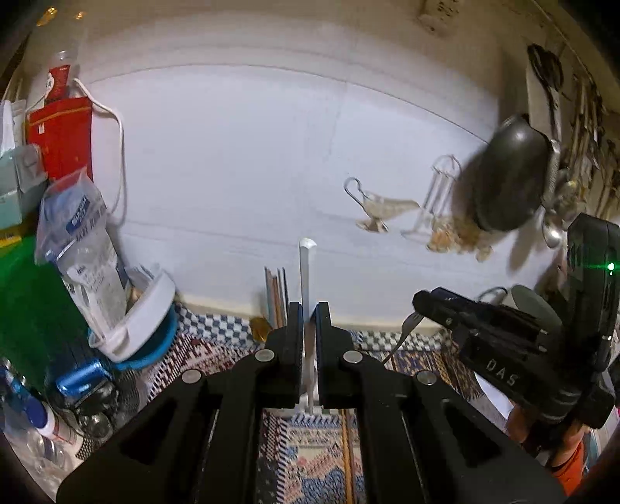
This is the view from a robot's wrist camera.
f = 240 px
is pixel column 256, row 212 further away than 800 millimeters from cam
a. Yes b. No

b

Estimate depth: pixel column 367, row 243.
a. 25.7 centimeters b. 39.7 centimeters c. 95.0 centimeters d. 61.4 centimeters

b

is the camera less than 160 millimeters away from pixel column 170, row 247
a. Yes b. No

b

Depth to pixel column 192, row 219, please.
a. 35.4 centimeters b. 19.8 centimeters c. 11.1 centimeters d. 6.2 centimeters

a

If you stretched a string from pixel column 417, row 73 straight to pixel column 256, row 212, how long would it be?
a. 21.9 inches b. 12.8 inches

b

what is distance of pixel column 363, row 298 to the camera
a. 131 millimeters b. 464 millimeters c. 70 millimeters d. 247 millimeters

b

